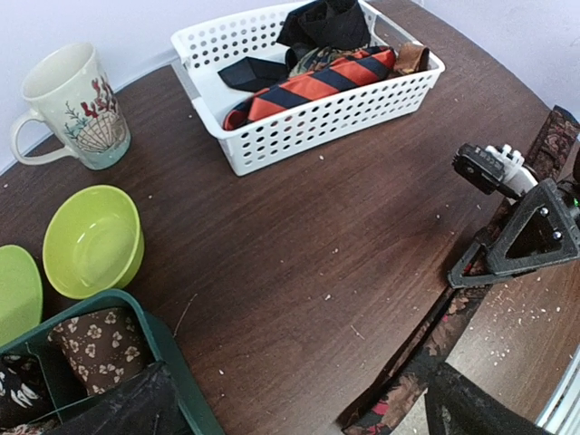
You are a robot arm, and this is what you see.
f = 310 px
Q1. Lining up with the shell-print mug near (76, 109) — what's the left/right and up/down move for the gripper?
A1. Correction is 0.221 meters left and 0.097 meters up.

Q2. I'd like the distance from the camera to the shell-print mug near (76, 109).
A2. 0.231 meters, roughly.

